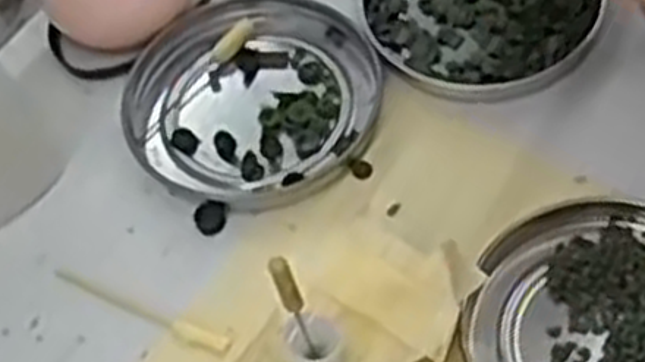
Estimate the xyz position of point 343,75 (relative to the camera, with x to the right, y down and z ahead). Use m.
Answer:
(0.007, -0.034, 0.368)

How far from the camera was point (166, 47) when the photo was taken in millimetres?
380

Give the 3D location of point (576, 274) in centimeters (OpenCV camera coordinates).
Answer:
(7.2, 2.6, 31.7)

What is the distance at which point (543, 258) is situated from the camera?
1.064 feet

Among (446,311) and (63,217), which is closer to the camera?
(446,311)

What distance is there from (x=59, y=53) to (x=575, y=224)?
17.9 cm

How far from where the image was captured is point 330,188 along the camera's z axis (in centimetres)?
34.5

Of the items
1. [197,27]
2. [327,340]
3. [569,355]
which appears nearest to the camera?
[327,340]

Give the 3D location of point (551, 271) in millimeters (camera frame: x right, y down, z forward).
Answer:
(65, 26, 320)

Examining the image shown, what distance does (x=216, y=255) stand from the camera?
33.9 cm

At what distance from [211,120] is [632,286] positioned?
5.58 inches

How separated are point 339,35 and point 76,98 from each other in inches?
3.46

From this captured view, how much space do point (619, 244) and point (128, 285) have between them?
142 mm

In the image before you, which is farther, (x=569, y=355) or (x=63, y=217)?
(x=63, y=217)

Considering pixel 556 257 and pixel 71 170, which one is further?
pixel 71 170

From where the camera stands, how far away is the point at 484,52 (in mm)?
367

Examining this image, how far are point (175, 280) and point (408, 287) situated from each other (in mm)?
81

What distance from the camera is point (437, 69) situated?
14.49 inches

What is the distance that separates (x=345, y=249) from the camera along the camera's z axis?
0.296 m

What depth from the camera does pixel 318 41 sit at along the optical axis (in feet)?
1.235

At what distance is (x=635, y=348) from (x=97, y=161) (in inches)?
6.75

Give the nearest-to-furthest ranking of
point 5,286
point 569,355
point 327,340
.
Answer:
point 327,340
point 569,355
point 5,286

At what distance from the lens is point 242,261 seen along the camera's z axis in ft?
1.104
